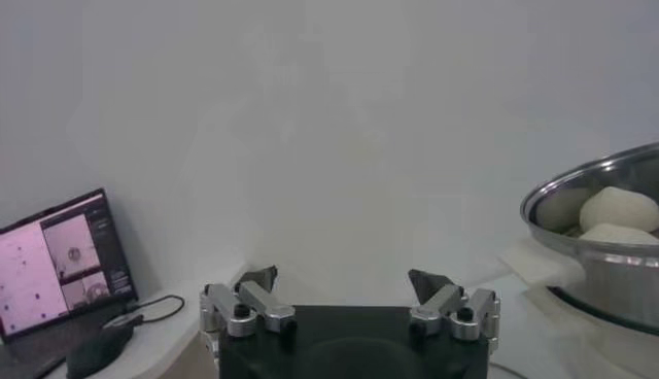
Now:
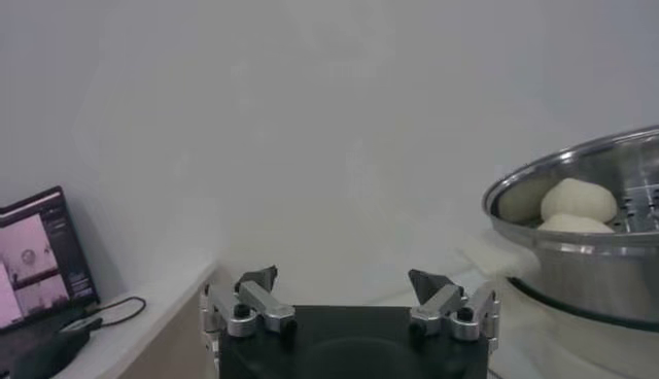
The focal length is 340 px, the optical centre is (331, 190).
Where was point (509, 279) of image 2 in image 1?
[549, 288]
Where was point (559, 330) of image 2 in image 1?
[604, 341]
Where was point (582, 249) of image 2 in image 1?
[628, 260]
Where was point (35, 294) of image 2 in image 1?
[79, 289]
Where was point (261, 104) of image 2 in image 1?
[293, 110]
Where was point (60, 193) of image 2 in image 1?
[102, 194]
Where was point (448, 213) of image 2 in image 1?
[479, 219]
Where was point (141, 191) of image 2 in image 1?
[178, 193]
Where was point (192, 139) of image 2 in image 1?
[226, 144]
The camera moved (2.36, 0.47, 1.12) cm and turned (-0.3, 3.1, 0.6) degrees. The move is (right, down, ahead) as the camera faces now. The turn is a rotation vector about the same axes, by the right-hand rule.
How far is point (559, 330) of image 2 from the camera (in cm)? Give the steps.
Match in image 1: (604, 341)
Lens distortion: small
Without the rotation = (604, 341) rotated by (0.3, -3.1, -0.6) degrees = (576, 330)
Parallax in x = 576 - 559 = 17 px
Pixels from centre = 576 - 331 = 245 px
Depth = (focal length * move right - pixels from centre * move ahead) / parallax = (340 * 2.36 - 245 * 1.12) / 17 = (802.4 - 274.4) / 17 = 528 / 17 = 31.1 cm
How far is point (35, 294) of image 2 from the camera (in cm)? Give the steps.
Match in image 1: (79, 289)
Lens distortion: small
Without the rotation = (79, 289) rotated by (0.3, -3.1, -0.6) degrees = (51, 294)
Parallax in x = 51 - 35 = 16 px
Pixels from centre = 51 - 331 = -280 px
Depth = (focal length * move right - pixels from centre * move ahead) / parallax = (340 * 2.36 - (-280) * 1.12) / 16 = (802.4 - (-313.6)) / 16 = 1116 / 16 = 69.8 cm
